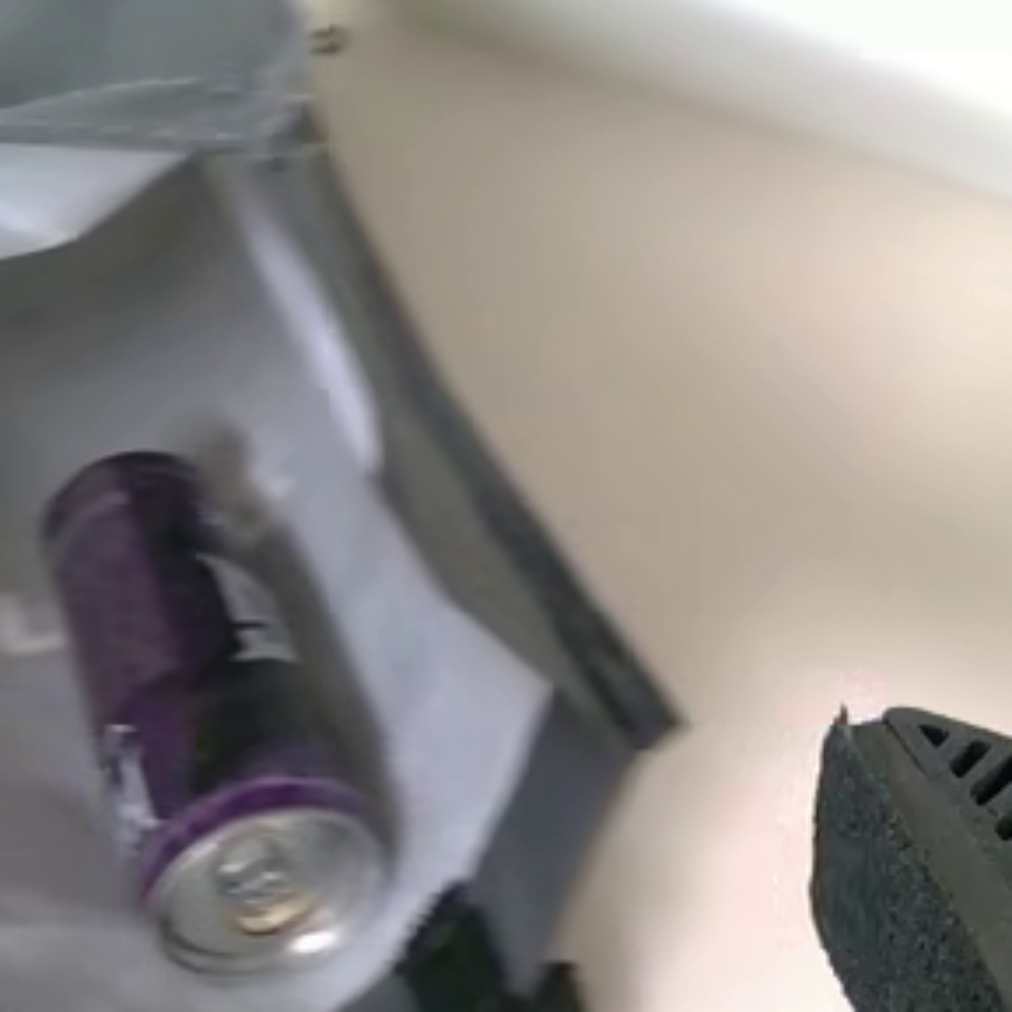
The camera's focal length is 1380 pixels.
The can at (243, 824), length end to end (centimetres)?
Somewhere around 14.9cm.

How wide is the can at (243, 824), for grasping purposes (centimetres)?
Just about 5.3cm.

